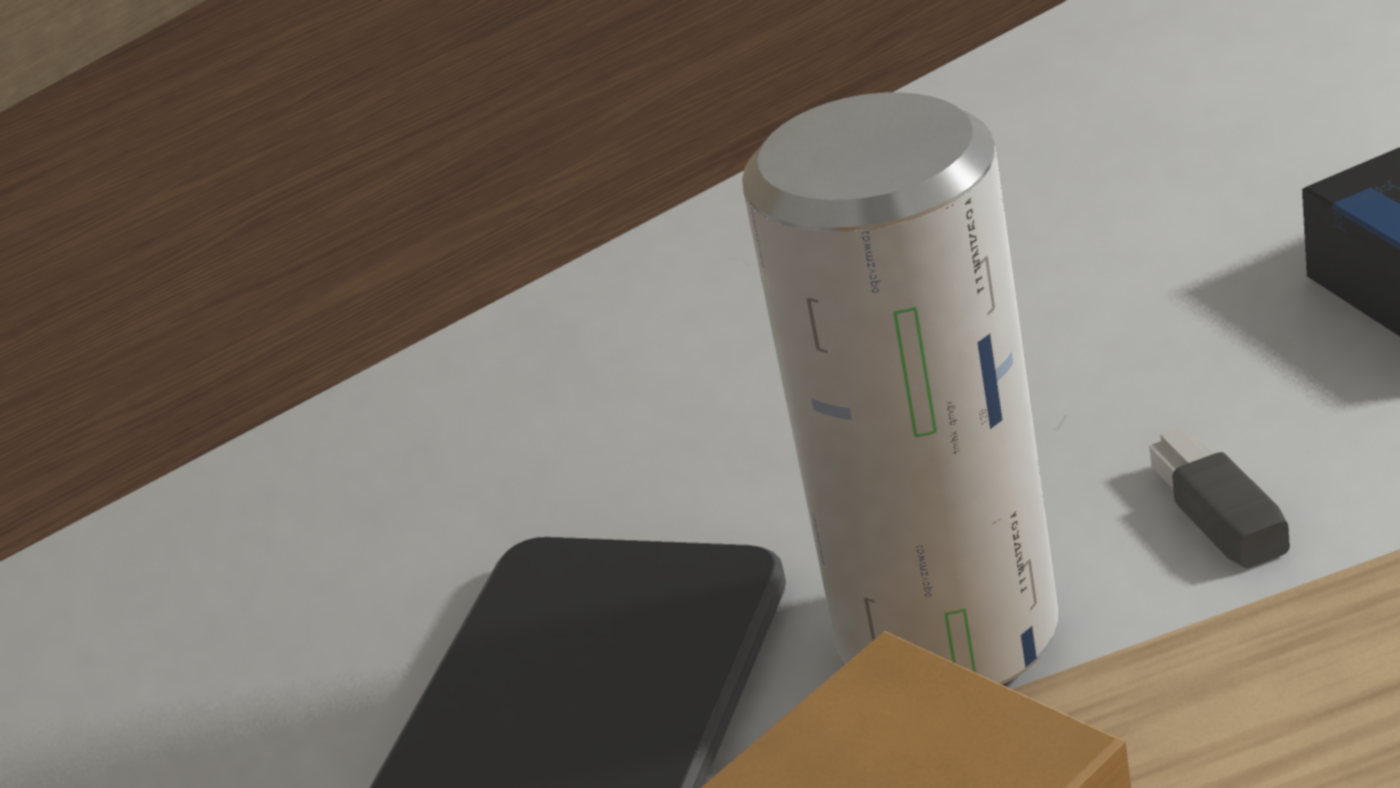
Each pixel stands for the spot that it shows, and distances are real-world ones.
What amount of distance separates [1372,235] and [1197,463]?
0.295 feet

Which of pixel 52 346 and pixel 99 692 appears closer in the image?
pixel 99 692

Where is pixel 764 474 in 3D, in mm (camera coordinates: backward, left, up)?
(-640, -17, -22)

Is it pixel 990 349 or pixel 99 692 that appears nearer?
pixel 990 349

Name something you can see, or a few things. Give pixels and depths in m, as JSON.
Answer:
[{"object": "plug", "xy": [1221, 499], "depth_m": 0.575}]

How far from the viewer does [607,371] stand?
697 millimetres

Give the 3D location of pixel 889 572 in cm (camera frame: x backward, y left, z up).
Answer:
(-52.6, -4.2, -3.9)

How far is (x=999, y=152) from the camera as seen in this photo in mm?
761

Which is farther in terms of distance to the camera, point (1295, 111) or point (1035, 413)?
point (1295, 111)

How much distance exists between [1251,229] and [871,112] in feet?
0.743

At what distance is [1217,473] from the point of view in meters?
0.584

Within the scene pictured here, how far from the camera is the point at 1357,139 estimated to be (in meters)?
0.726

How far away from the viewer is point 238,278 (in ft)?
8.281

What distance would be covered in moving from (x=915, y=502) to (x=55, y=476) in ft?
6.142

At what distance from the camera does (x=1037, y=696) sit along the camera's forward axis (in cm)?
54.5

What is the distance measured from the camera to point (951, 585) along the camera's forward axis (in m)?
0.526

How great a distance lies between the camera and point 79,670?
625 mm

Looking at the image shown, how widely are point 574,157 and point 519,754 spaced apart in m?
2.090
